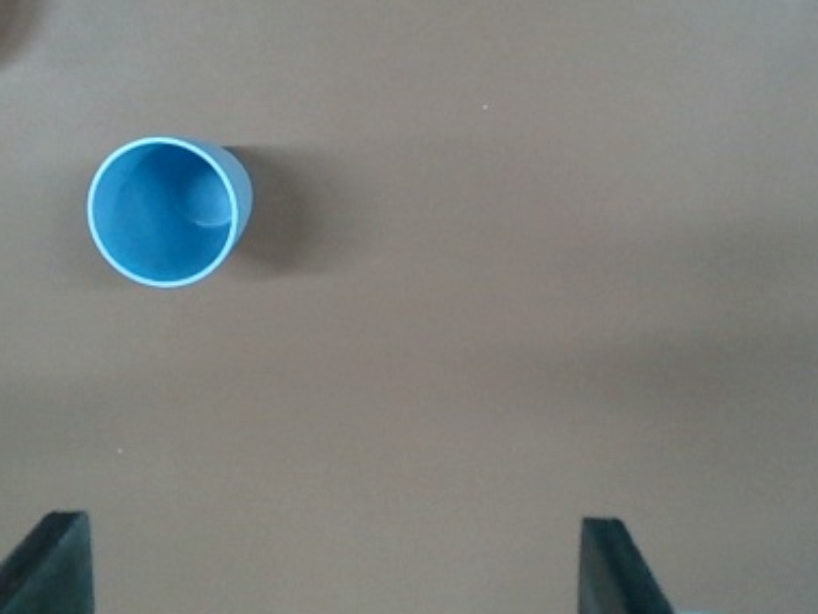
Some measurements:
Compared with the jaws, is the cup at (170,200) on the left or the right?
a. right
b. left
b
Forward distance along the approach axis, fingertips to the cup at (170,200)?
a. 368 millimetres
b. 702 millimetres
a
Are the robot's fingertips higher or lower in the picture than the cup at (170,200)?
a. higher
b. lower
b
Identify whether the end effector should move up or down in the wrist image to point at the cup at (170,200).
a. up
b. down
a
